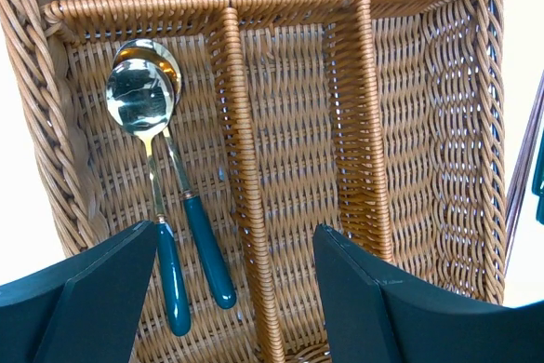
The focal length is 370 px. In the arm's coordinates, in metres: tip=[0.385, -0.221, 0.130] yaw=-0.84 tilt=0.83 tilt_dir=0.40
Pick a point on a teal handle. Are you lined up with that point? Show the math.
Teal handle: at (210, 254)
Where the gripper would land if it went straight down: (188, 199)
Error right in the picture: about 0.013 m
Error up in the picture: about -0.038 m
Picture right, in the arm's axes = (cos(yaw), sin(yaw)) = (cos(-0.84), sin(-0.84)) = (0.667, -0.745)
Picture up, in the arm's axes = (-sin(yaw), cos(yaw)) = (0.745, 0.667)
Move = error right * picture right + error up * picture up = 0.013 * (0.667, -0.745) + (-0.038) * (0.745, 0.667) = (-0.020, -0.035) m
Target = tip + move = (0.385, -0.221) + (-0.020, -0.035) = (0.365, -0.256) m
Length of the move = sqrt((-0.020)^2 + (-0.035)^2) = 0.040 m
Lined up (within 0.02 m)? 0.040 >= 0.02, so no
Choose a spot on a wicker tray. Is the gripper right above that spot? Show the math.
Wicker tray: at (340, 105)
Where the gripper would land if it went straight down: (188, 199)
Error right in the picture: about 0.107 m
Error up in the picture: about 0.064 m
Picture right, in the arm's axes = (cos(yaw), sin(yaw)) = (cos(-0.84), sin(-0.84)) = (0.667, -0.745)
Picture up, in the arm's axes = (-sin(yaw), cos(yaw)) = (0.745, 0.667)
Move = error right * picture right + error up * picture up = 0.107 * (0.667, -0.745) + 0.064 * (0.745, 0.667) = (0.119, -0.037) m
Target = tip + move = (0.385, -0.221) + (0.119, -0.037) = (0.504, -0.258) m
Length of the move = sqrt(0.119^2 + (-0.037)^2) = 0.125 m
Lined up (within 0.02 m)? 0.125 >= 0.02, so no
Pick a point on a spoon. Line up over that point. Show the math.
Spoon: at (139, 91)
Where the gripper would land if it went straight down: (188, 199)
Error right in the picture: about -0.030 m
Error up in the picture: about 0.065 m
Picture right, in the arm's axes = (cos(yaw), sin(yaw)) = (cos(-0.84), sin(-0.84)) = (0.667, -0.745)
Picture up, in the arm's axes = (-sin(yaw), cos(yaw)) = (0.745, 0.667)
Move = error right * picture right + error up * picture up = -0.030 * (0.667, -0.745) + 0.065 * (0.745, 0.667) = (0.028, 0.066) m
Target = tip + move = (0.385, -0.221) + (0.028, 0.066) = (0.413, -0.155) m
Length of the move = sqrt(0.028^2 + 0.066^2) = 0.072 m
Lined up before moving (within 0.02 m)? 0.072 >= 0.02, so no
